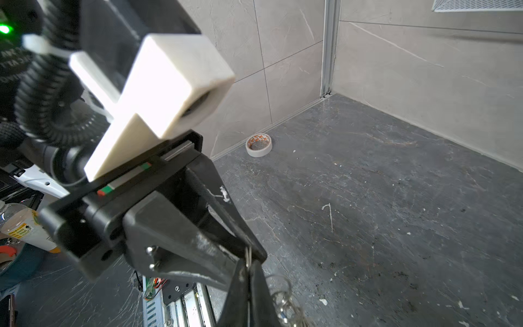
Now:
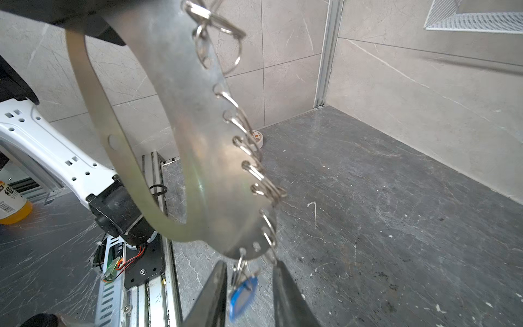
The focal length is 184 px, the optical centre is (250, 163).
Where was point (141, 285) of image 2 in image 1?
[178, 300]
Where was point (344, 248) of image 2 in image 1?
[362, 250]
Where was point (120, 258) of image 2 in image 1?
[156, 276]
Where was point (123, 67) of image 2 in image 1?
hidden
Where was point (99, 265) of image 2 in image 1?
[139, 284]
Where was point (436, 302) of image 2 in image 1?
[458, 299]
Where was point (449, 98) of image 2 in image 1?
[468, 77]
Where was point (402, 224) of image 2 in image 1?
[421, 220]
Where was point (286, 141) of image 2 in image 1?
[295, 140]
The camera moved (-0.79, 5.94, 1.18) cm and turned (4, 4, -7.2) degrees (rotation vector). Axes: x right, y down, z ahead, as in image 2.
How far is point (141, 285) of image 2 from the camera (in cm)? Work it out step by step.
Same point in image 1: (178, 300)
Lens distortion: small, but non-square pixels can throw off triangulation
Estimated depth ≈ 34.3 cm
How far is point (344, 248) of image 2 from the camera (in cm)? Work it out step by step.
Same point in image 1: (362, 250)
Lens distortion: small, but non-square pixels can throw off triangulation
Estimated depth ≈ 35.8 cm
